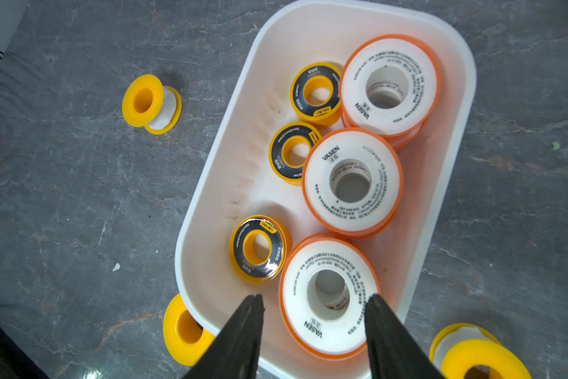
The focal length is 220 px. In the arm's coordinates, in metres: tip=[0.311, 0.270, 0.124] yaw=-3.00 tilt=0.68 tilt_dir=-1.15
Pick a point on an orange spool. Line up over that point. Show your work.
Orange spool: at (327, 296)
Where the gripper would land: (333, 274)
Offset right in the picture: about -0.006 m
Offset up in the picture: about -0.018 m
Picture right, in the arm's axes = (cos(yaw), sin(yaw)) = (cos(-3.00), sin(-3.00)) = (-0.990, -0.141)
Picture up, in the arm's axes = (-sin(yaw), cos(yaw)) = (0.141, -0.990)
Move = offset right * picture right + offset up * picture up = -0.006 * (-0.990, -0.141) + (-0.018) * (0.141, -0.990) = (0.003, 0.019) m
Target = tip + move = (0.311, 0.270) + (0.003, 0.019) = (0.314, 0.289) m
Length of the move = sqrt(0.003^2 + 0.019^2) = 0.019 m
Lined up to begin with (within 0.02 m)? 0.019 < 0.02, so yes
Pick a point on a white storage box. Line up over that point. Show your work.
White storage box: at (310, 35)
Where the gripper would land: (333, 274)
Offset right in the picture: about -0.018 m
Offset up in the picture: about 0.181 m
Picture right, in the arm's axes = (cos(yaw), sin(yaw)) = (cos(-3.00), sin(-3.00)) = (-0.990, -0.141)
Picture up, in the arm's axes = (-sin(yaw), cos(yaw)) = (0.141, -0.990)
Move = offset right * picture right + offset up * picture up = -0.018 * (-0.990, -0.141) + 0.181 * (0.141, -0.990) = (0.043, -0.177) m
Target = tip + move = (0.311, 0.270) + (0.043, -0.177) = (0.354, 0.093) m
Length of the move = sqrt(0.043^2 + (-0.177)^2) = 0.182 m
Lined up to begin with (within 0.02 m)? 0.182 >= 0.02, so no
